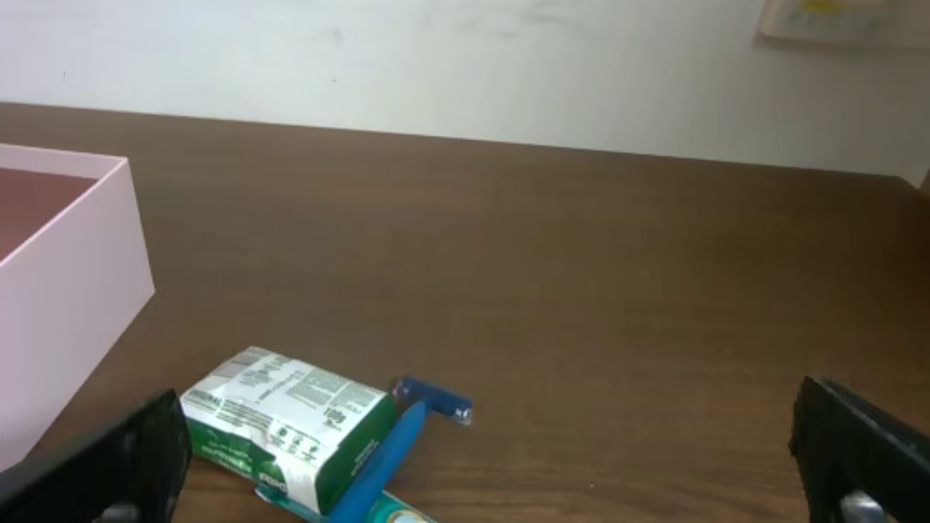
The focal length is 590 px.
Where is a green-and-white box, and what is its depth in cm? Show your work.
Position in the image: (289, 424)
Opposite edges: (253, 480), (310, 366)
Span in pixels = √((310 - 253)² + (480 - 366)²) = 127 px
Real span ≈ 5.3 cm
Depth = focal length × real span / span in pixels = 590 × 5.3 / 127 = 24.6 cm
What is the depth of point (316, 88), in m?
0.60
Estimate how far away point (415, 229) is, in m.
0.47
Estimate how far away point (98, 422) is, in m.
0.28
